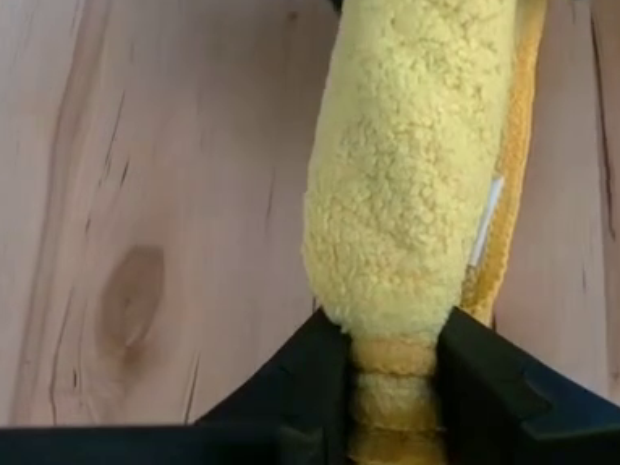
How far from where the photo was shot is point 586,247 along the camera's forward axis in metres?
0.098

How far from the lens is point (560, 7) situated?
109mm

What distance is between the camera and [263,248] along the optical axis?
11.6 centimetres

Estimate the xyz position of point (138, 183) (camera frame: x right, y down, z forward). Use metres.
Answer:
(-0.041, -0.012, 0.127)

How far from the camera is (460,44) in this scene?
8.1 centimetres

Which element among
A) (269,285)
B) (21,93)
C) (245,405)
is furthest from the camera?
(21,93)

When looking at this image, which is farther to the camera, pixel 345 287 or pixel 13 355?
pixel 13 355

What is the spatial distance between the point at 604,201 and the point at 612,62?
2.9cm

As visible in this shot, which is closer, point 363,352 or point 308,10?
point 363,352

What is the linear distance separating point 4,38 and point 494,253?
5.54 inches

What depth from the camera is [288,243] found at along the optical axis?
114 mm

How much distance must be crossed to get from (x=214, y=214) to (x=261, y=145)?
0.019 m

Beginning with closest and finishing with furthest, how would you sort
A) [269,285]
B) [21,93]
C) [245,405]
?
[245,405], [269,285], [21,93]

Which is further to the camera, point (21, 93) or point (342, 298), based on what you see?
point (21, 93)

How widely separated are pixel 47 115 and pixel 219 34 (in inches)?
1.96

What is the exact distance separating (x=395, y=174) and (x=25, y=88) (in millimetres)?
112

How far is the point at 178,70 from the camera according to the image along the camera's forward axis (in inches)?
5.12

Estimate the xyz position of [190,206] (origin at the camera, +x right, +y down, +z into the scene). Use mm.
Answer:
(-27, -6, 122)

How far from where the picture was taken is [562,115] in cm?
10.4

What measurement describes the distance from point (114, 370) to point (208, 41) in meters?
0.080

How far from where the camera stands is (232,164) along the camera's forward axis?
0.121 m

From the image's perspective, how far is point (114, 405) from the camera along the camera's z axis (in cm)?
11.8

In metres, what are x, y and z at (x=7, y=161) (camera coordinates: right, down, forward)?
(-0.078, -0.018, 0.139)
